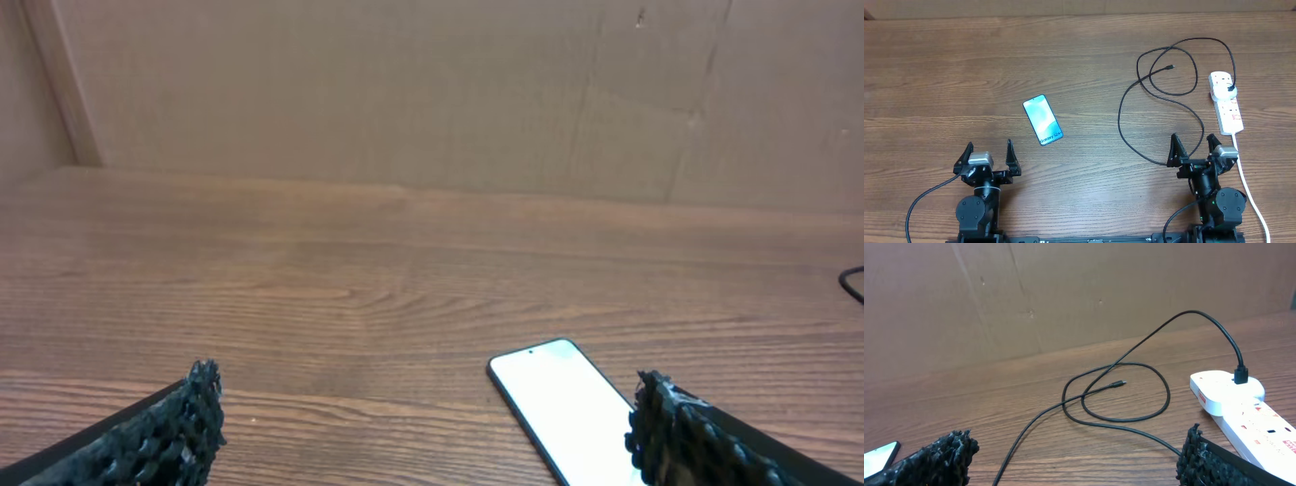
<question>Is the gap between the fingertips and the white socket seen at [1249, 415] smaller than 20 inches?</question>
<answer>yes</answer>
